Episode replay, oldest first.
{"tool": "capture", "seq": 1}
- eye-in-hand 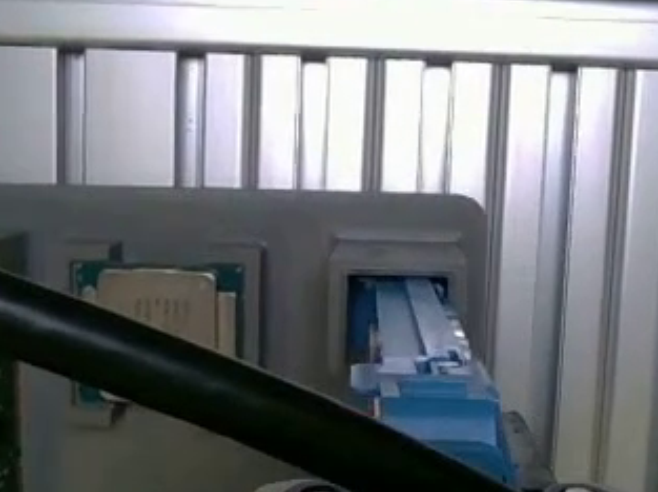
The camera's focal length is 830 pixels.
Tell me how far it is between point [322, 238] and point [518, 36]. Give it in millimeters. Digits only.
90
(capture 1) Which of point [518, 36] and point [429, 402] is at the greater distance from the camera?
point [518, 36]
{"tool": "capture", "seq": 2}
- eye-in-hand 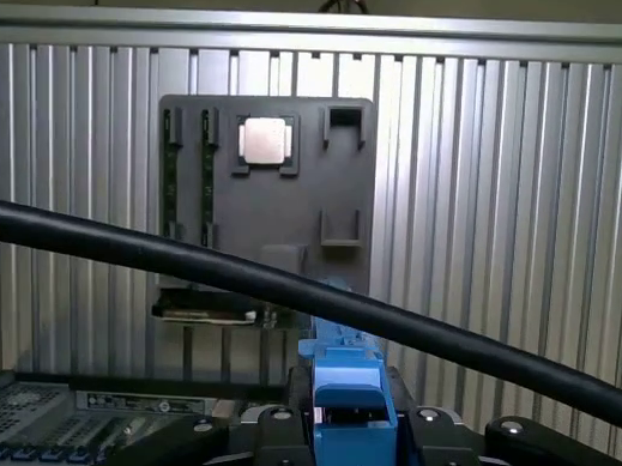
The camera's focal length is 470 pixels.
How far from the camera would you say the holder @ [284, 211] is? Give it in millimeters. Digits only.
460
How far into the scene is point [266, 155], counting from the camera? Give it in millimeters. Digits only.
447
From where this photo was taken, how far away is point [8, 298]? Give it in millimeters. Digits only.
473
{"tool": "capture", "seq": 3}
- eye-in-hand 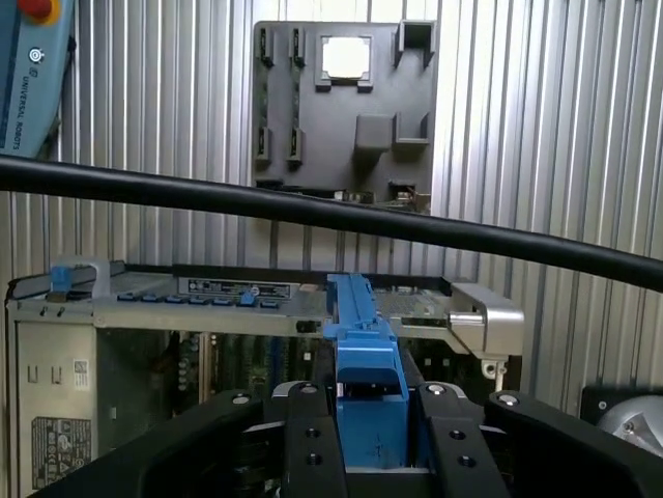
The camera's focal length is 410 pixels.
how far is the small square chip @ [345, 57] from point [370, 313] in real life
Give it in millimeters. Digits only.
374
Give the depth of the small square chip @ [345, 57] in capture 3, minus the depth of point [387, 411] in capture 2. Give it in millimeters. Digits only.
331
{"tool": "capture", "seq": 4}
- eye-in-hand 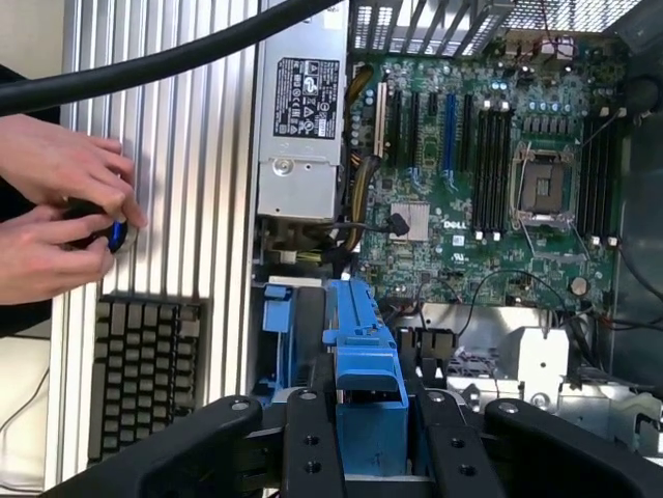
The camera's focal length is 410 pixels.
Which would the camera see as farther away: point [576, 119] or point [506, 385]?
point [576, 119]
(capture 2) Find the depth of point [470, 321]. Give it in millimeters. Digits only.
468
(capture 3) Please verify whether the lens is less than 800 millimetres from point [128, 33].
Yes
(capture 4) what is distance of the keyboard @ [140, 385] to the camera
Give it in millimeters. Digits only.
476
